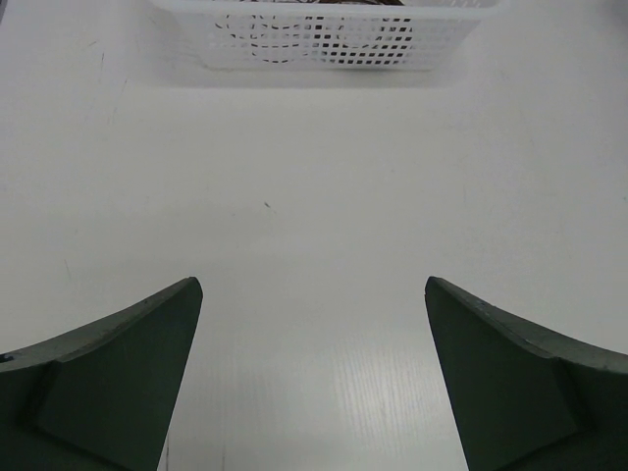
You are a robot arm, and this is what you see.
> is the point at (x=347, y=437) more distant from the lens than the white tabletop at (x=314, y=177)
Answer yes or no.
no
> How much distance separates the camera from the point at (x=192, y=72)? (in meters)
about 0.432 meters
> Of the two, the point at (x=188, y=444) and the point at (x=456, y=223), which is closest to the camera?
the point at (x=188, y=444)
